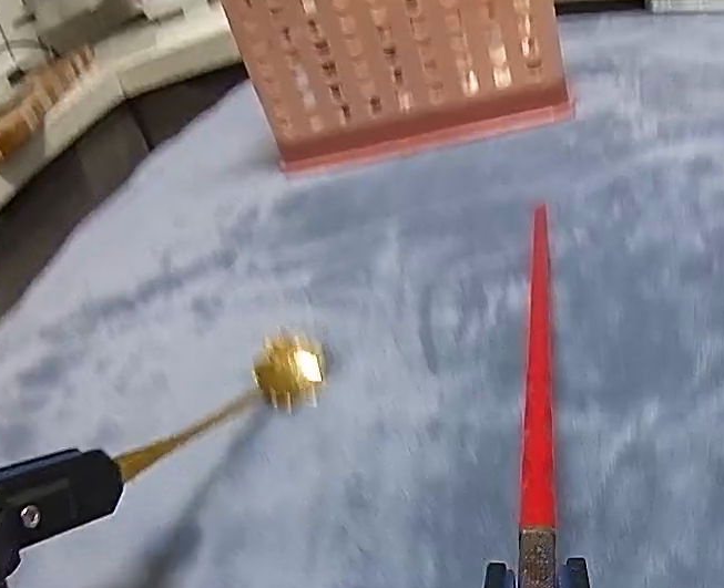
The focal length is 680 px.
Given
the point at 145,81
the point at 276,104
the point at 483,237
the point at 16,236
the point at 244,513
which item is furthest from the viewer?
the point at 145,81

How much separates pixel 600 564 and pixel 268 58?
13.30 inches

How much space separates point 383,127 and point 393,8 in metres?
0.075

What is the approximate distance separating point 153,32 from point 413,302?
861 millimetres

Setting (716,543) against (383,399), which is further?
(383,399)

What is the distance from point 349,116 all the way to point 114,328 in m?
0.181

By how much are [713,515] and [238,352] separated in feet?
0.663

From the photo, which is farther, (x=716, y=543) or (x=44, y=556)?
(x=44, y=556)

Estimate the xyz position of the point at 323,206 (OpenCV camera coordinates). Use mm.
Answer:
(-22, -48, 376)

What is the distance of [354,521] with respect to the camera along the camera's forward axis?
203 millimetres

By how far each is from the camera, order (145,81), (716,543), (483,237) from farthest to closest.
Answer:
(145,81) > (483,237) > (716,543)

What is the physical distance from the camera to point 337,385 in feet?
0.834

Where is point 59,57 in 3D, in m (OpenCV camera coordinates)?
(-0.597, -0.463, 1.175)

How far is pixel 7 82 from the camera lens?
4.105ft

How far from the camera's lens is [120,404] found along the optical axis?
0.297 metres

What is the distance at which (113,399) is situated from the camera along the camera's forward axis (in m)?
0.302

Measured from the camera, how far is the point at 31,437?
303 millimetres

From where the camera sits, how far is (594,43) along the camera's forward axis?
18.69 inches

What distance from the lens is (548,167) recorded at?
0.329 meters

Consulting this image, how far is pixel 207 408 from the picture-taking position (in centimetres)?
27.2

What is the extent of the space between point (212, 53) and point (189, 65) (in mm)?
39

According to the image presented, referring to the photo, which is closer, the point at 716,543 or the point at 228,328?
the point at 716,543

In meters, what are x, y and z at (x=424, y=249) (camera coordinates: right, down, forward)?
(0.027, -0.020, 0.304)
